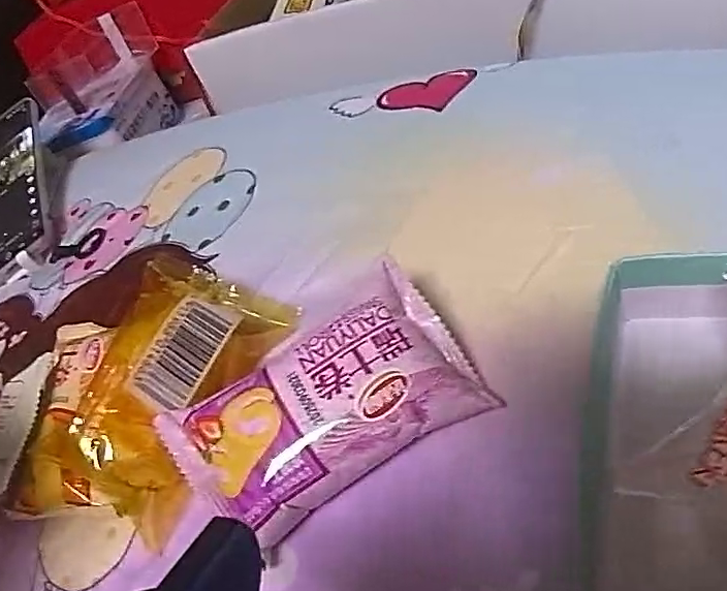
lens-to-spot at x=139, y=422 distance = 23 centimeters
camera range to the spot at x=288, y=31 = 42 centimeters
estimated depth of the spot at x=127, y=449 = 22 centimeters
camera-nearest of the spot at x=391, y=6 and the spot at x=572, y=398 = the spot at x=572, y=398
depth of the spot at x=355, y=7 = 39 centimeters
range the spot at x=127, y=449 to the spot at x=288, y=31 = 31 centimeters
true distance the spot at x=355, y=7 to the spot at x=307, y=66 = 6 centimeters
